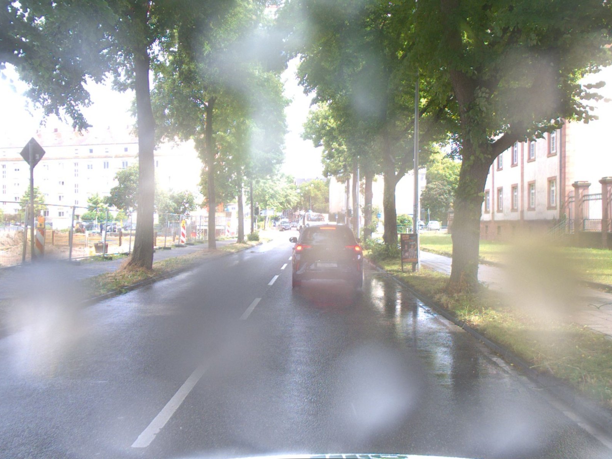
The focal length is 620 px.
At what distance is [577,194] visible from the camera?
35681mm

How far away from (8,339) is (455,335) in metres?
6.67

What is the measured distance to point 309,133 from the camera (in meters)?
48.2

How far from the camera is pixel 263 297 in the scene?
561 inches

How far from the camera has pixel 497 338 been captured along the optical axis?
8.19m

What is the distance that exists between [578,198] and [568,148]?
357cm

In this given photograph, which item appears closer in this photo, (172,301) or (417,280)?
(172,301)

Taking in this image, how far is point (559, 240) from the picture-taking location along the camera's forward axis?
1502 inches

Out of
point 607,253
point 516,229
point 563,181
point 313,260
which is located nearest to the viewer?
point 313,260

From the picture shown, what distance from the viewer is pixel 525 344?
7.56 m

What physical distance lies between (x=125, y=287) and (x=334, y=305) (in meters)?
6.21

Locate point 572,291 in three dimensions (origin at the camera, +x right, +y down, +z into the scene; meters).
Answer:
(6.08, 1.36, 13.94)

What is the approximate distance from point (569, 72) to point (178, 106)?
22.6 metres

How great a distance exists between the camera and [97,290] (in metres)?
15.5

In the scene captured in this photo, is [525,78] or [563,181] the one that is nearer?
[525,78]

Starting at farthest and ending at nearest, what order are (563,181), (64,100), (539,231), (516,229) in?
(516,229) > (539,231) > (563,181) > (64,100)

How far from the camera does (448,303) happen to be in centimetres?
1155

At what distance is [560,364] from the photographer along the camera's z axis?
630cm

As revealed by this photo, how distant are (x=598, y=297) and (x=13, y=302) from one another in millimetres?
12159

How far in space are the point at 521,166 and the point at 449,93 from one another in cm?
3513

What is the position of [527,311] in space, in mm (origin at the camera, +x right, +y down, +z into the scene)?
(3769, 1336, 10390)

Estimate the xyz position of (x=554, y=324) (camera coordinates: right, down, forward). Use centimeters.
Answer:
(372, 135, 914)
